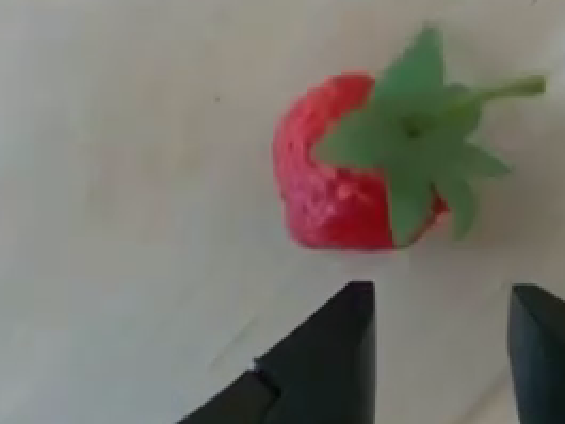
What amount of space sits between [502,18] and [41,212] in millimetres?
104

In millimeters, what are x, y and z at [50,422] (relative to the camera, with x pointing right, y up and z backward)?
(-53, -49, -171)

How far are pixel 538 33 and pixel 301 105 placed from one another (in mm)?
48

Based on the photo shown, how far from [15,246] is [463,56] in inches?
4.11

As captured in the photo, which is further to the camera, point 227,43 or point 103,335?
point 103,335

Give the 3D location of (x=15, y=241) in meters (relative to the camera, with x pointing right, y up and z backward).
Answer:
(-0.057, -0.006, -0.160)

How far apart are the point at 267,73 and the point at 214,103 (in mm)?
13

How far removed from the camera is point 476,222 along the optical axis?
0.457ft

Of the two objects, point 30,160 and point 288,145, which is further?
point 30,160

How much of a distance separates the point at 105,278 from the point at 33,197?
0.075 feet

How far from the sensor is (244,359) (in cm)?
15.8

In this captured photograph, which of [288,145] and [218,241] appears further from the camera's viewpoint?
[218,241]

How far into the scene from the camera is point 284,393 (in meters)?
0.070

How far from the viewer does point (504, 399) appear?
149 millimetres

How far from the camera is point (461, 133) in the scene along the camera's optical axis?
12.8 centimetres

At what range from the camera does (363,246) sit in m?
0.123

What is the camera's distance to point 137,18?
0.464ft

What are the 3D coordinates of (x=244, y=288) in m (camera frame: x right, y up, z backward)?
(-0.008, -0.017, -0.153)

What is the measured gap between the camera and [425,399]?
0.152 meters

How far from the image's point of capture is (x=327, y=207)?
4.69 inches
